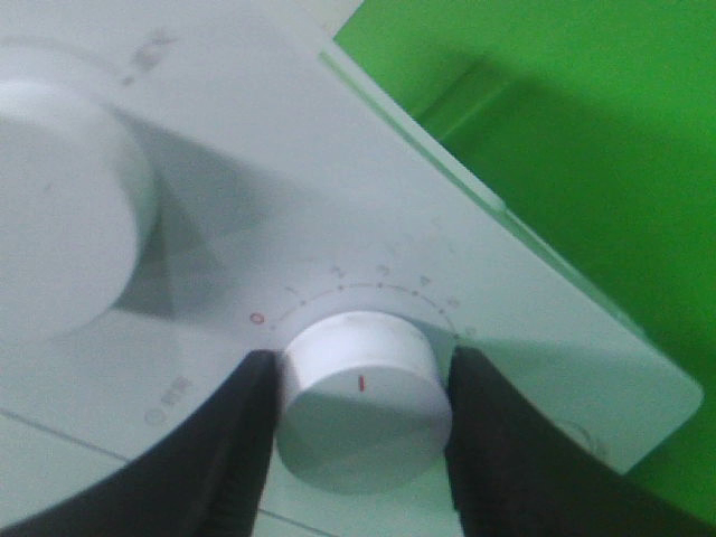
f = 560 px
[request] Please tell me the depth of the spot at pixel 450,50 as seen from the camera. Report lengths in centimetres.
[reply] 47.1
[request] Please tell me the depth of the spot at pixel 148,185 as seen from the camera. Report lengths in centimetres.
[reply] 9.5
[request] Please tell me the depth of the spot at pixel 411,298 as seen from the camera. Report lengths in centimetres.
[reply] 11.5
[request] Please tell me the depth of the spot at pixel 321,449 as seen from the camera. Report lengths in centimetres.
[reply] 10.9
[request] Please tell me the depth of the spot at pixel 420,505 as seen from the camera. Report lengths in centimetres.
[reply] 14.3
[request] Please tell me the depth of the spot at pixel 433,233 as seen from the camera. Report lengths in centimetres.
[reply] 11.0
